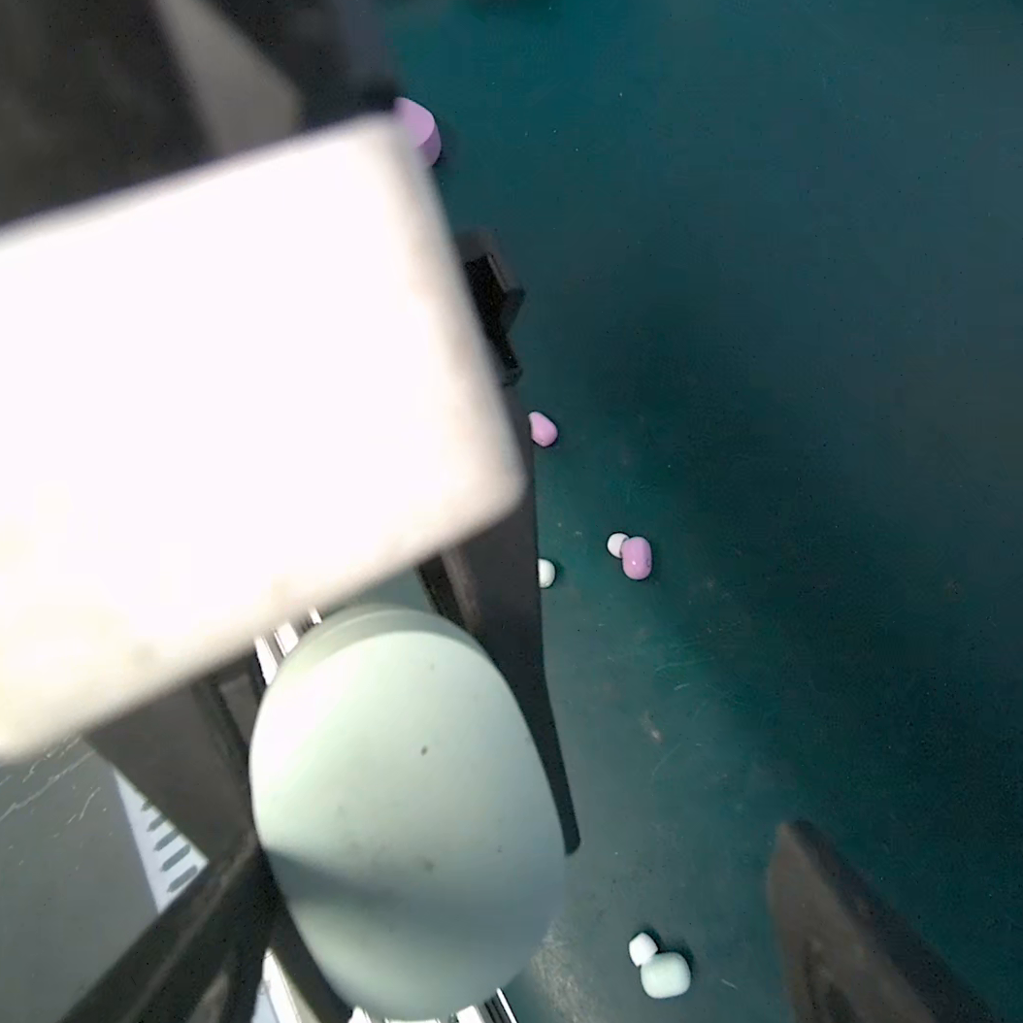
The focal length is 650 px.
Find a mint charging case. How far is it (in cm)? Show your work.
Location: (409, 809)
Edges: (269, 864), (538, 754)
Span in the image = √((538 - 269)² + (864 - 754)²) = 291 px
Actual span ≈ 4.0 cm
Distance from the camera = focal length × actual span / span in the image = 650 × 4.0 / 291 = 8.9 cm
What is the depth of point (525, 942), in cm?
9.9
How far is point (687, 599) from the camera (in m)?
0.350
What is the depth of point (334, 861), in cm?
9.0
